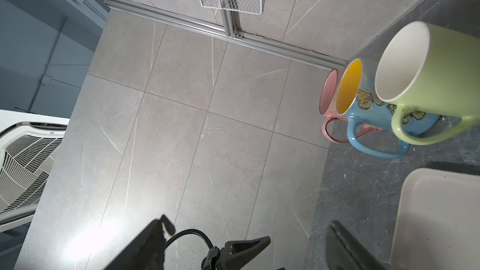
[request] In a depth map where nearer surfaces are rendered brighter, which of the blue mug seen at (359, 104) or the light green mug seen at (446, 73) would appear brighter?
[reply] the light green mug
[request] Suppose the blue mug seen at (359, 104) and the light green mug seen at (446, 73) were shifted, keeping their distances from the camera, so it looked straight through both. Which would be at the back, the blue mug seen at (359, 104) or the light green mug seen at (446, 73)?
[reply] the blue mug
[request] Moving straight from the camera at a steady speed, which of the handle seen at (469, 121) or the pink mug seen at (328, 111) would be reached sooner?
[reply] the handle
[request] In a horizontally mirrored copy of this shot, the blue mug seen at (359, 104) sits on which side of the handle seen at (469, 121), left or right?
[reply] right
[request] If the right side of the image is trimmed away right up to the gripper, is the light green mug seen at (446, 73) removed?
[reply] yes
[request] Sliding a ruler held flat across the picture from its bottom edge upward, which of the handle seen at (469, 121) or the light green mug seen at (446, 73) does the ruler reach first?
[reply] the handle
